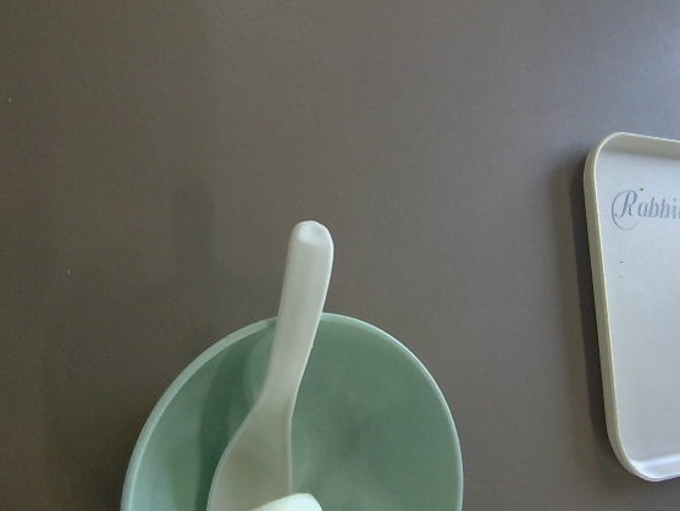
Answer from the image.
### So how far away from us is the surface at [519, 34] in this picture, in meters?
around 0.364 m

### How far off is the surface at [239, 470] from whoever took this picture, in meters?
around 0.241 m

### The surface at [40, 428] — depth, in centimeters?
around 22.5 cm

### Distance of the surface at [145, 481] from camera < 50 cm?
yes

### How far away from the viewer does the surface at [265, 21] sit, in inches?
around 11.4 in

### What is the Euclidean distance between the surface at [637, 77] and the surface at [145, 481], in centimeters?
around 40.6 cm

